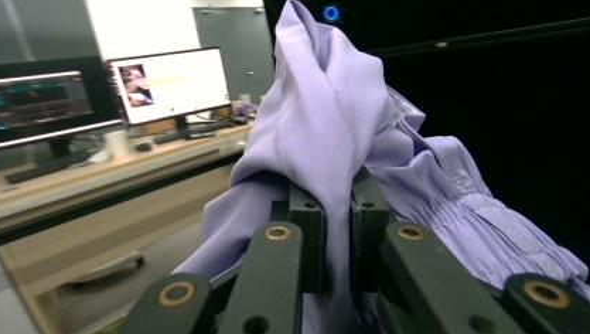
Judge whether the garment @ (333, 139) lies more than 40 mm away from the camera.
Yes
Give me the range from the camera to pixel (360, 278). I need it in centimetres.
7.9 cm, roughly.
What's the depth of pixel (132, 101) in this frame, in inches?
About 68.0 in.
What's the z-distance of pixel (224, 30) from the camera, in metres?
That's 2.766 m.
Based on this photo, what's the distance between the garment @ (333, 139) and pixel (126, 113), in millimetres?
They're about 1916 mm apart.
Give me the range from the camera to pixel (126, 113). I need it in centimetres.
That's 172.1 cm.
